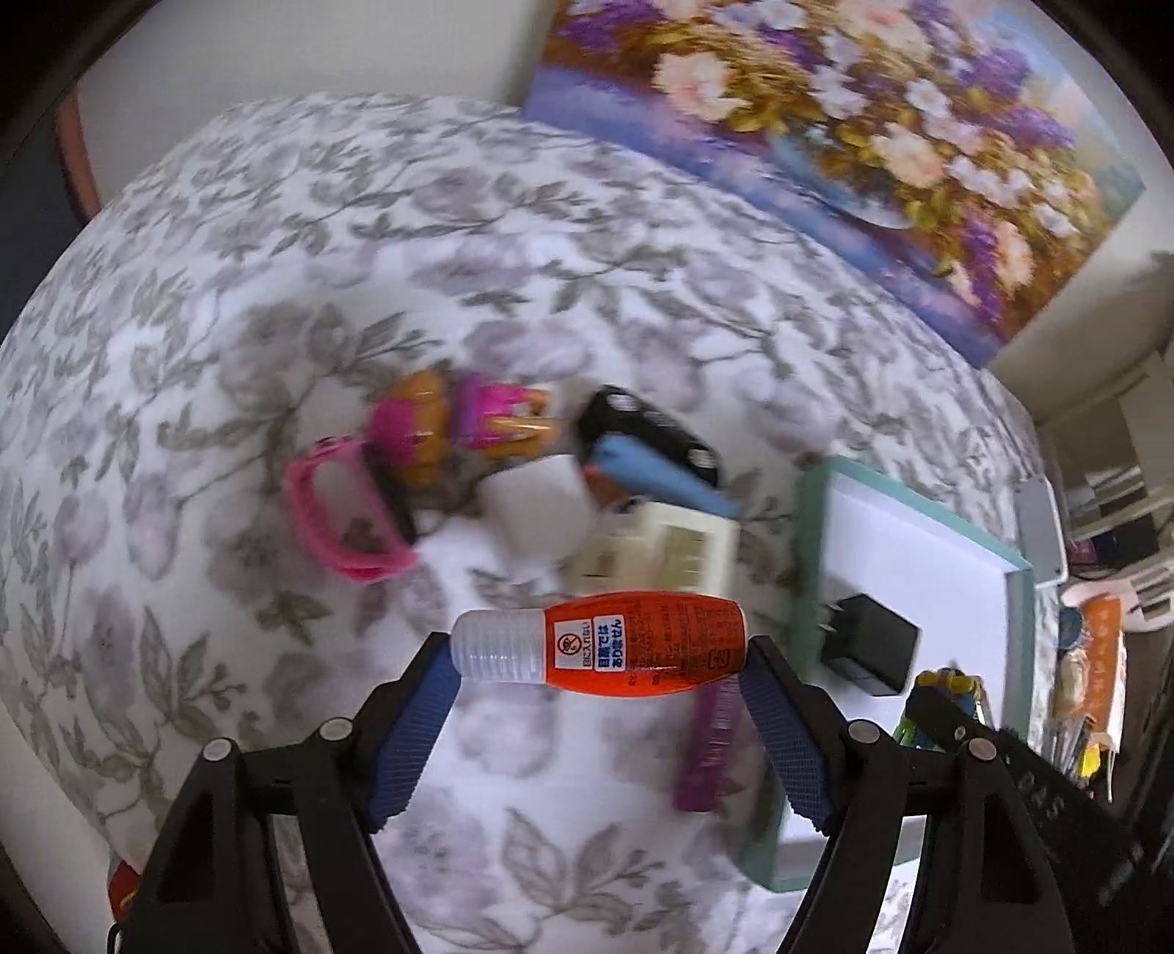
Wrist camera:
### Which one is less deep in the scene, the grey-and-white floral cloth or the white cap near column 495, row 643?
the white cap

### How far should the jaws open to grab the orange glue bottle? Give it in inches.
about 1.0 inches

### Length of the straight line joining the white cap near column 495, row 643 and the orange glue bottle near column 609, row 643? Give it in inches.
about 1.1 inches

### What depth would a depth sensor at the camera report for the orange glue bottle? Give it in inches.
about 4.1 inches

